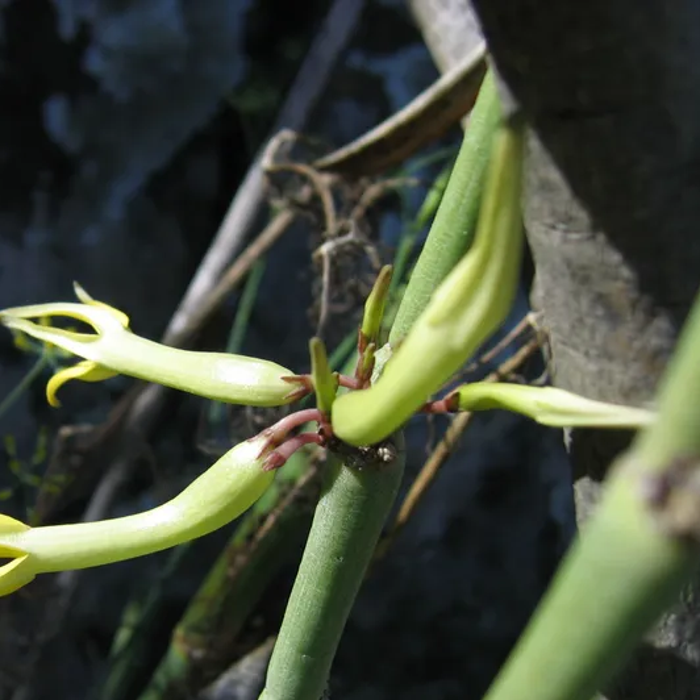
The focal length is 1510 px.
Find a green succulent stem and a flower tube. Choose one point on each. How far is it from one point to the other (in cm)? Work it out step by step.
Green succulent stem: pixel (453, 211), depth ~ 11.0 cm
Flower tube: pixel (63, 541), depth ~ 11.1 cm
Gap across the image ~ 3.7 cm
Depth gap = 11.1 - 11.0 = 0.1 cm
Straight-line distance = sqrt(gap across the image**2 + depth gap**2) = sqrt(3.7**2 + 0.1**2) = 3.7 cm
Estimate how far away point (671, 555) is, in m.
0.08
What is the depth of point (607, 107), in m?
0.09
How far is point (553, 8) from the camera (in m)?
0.09
